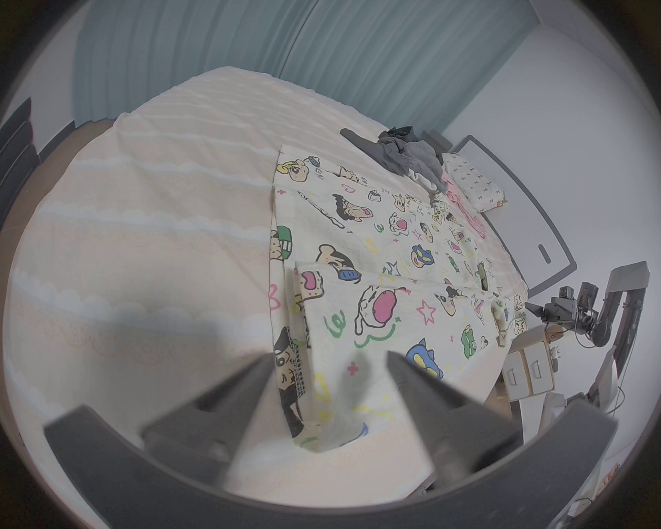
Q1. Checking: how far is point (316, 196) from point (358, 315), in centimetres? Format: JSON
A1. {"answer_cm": 14.9}

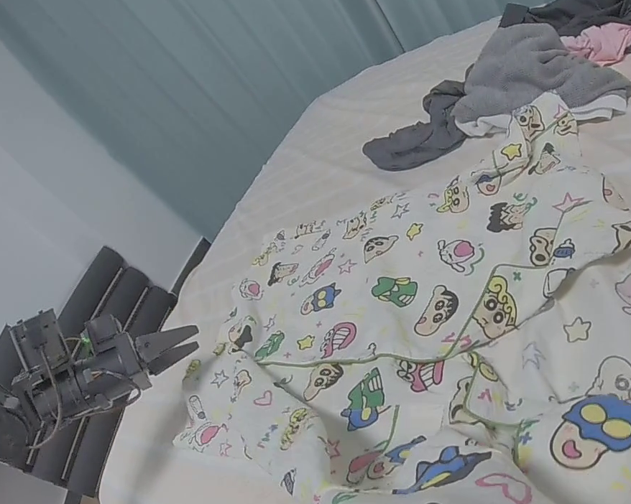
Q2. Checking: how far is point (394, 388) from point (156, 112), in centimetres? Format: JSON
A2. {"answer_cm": 218.9}

